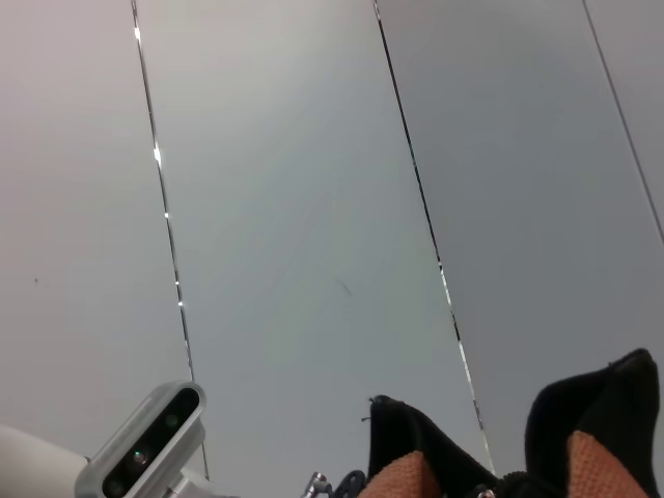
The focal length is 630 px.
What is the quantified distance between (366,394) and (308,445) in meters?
0.109

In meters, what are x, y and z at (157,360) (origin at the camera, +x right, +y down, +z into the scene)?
(-0.231, 0.140, 0.803)

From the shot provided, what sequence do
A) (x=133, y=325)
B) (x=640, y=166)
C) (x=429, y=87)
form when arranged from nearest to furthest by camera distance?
(x=640, y=166) → (x=133, y=325) → (x=429, y=87)

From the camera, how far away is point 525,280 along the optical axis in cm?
82.2

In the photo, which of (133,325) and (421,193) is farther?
(421,193)

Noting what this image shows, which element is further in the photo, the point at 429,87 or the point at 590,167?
the point at 429,87

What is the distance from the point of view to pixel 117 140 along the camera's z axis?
855 millimetres

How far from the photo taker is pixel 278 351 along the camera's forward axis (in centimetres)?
86.5

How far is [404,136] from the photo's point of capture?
3.368 feet

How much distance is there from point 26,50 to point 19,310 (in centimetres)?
34.9

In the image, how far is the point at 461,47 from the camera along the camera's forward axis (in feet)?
2.948

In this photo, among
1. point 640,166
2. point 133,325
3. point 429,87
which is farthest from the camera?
point 429,87

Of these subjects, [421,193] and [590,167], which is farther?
[421,193]

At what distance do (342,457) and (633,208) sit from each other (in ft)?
1.596

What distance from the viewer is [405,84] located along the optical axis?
102.0 cm

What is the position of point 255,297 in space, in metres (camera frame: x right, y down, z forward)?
(-0.116, 0.065, 0.872)

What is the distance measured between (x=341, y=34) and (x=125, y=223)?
1.550 ft

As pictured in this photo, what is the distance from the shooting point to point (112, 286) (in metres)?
0.805

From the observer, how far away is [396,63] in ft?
3.401

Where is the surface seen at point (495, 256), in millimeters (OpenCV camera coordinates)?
(216, 9, 869)

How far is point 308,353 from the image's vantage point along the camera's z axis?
2.885ft

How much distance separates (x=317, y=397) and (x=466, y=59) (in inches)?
20.38

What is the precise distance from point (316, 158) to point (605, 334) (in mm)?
477
